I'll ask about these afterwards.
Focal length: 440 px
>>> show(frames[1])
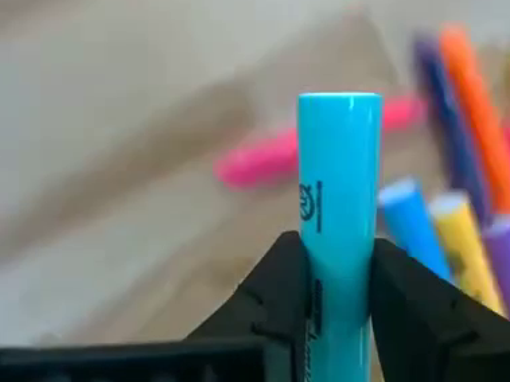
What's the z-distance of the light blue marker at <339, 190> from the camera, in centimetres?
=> 8.8cm
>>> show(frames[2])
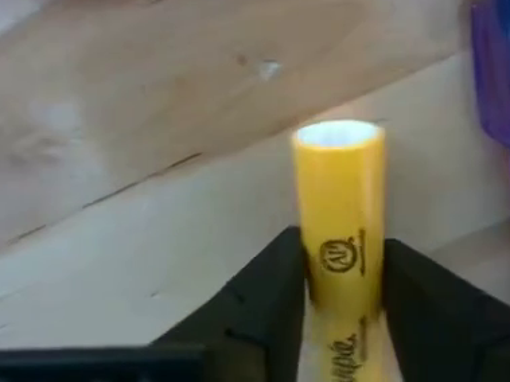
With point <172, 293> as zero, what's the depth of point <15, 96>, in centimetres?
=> -2.0cm
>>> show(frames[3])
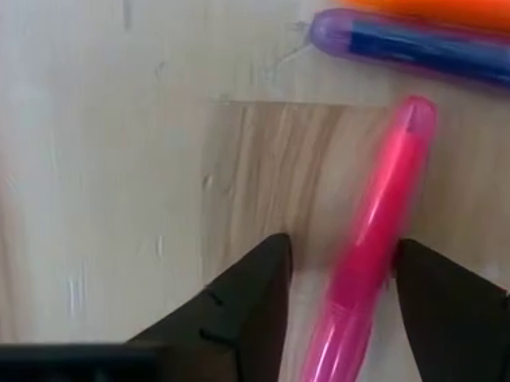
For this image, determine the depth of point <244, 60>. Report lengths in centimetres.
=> 8.1cm
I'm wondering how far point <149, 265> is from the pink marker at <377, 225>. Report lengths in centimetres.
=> 4.7cm
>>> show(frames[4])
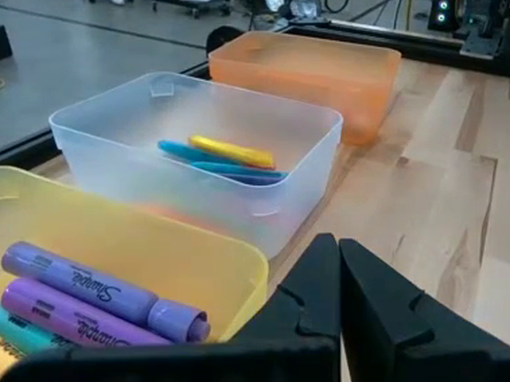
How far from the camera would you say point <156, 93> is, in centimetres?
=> 40.1cm
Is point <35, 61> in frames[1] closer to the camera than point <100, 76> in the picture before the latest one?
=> No
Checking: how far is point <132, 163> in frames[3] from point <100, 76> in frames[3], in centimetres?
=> 1.7cm
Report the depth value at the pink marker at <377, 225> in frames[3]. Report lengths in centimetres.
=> 8.5cm
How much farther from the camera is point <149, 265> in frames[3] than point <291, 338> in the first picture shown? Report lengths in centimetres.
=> 3.2cm
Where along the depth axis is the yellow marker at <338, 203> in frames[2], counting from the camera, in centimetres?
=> 8.4cm
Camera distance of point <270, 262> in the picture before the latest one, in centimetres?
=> 8.7cm
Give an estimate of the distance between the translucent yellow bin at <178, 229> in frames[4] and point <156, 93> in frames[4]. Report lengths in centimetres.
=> 21.5cm
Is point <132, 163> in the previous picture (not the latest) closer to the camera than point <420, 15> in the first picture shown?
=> Yes
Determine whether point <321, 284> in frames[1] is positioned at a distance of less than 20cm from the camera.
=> Yes
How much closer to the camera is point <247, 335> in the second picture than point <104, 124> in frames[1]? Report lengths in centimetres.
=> 9.5cm
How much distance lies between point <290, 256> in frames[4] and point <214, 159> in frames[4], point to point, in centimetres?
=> 13.1cm
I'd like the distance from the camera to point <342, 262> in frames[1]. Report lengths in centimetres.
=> 9.1cm
